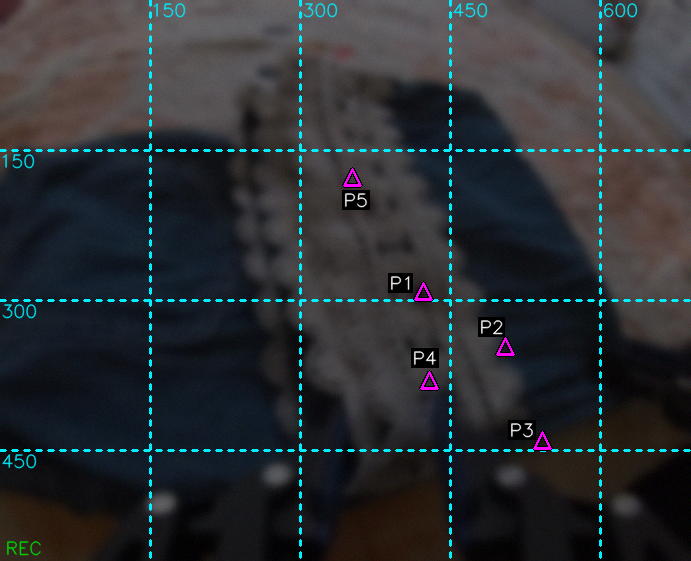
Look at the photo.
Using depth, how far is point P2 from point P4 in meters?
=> ~0.04 metres
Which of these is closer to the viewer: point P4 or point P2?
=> point P4
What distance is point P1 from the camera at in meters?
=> ~0.14 metres
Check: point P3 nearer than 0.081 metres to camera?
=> nope
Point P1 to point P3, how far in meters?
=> ~0.09 metres
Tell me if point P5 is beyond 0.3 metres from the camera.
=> nope
